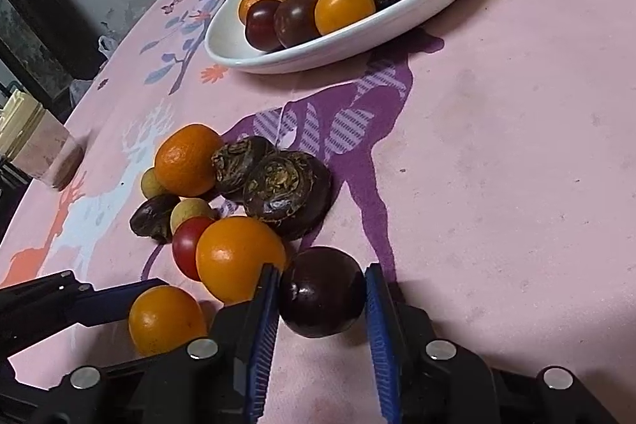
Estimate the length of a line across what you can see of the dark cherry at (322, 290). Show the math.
Real size ≈ 2.8 cm
Edge pixels: (322, 246), (322, 337)
Size in pixels = 337 - 246 = 91 px
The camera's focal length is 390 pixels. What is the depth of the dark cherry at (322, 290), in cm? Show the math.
Depth = focal length · real size / size in pixels = 390 · 2.8 / 91 = 12.0 cm
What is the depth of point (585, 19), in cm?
15.3
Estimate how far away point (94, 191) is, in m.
0.331
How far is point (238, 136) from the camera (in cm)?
24.8
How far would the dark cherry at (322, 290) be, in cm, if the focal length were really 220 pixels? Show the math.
Depth = focal length · real size / size in pixels = 220 · 2.8 / 91 = 6.8 cm
